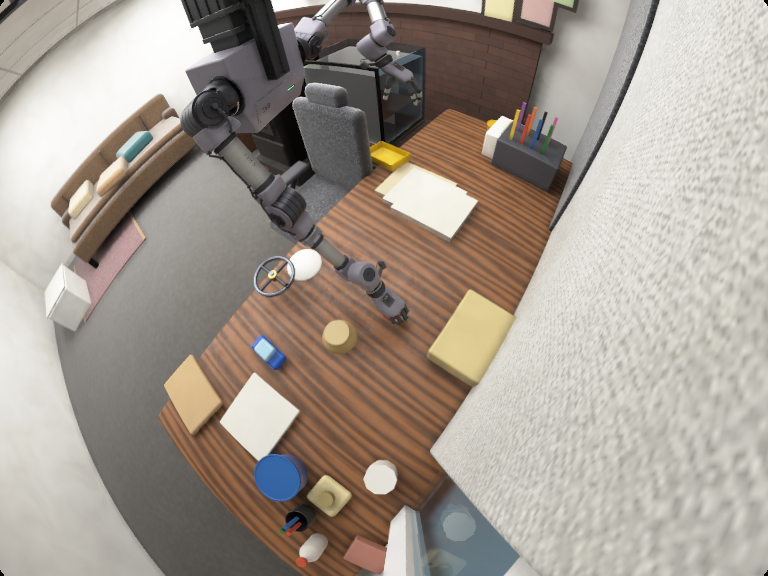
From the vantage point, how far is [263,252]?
2197 millimetres

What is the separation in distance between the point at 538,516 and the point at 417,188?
4.359ft

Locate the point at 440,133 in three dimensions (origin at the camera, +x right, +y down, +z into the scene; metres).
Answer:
(0.346, -0.945, 1.560)

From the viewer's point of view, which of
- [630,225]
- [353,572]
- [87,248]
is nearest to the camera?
[630,225]

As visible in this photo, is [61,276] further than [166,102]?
No

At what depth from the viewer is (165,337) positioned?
191.3 centimetres

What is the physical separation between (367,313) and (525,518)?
0.942 metres

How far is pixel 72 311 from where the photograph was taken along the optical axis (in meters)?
1.891

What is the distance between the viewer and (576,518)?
0.110 metres

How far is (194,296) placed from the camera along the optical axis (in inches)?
81.31

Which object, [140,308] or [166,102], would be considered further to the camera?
[166,102]

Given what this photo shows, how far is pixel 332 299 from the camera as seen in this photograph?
1115mm

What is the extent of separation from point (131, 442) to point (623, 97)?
11.763ft

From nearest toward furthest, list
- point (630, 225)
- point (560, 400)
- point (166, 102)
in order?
point (560, 400)
point (630, 225)
point (166, 102)

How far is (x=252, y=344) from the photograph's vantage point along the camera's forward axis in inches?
40.29

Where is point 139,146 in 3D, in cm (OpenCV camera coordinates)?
(-303.7, -175.8, 233.6)

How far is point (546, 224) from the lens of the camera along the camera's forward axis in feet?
3.986

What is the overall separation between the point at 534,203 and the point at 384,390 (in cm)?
113.9

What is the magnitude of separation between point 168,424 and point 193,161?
3506mm

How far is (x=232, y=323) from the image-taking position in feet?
3.596

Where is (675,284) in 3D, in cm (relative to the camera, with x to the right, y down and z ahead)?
(22.7, -0.3, 14.1)

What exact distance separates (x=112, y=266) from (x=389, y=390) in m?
3.582

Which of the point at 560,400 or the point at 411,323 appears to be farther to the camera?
the point at 411,323
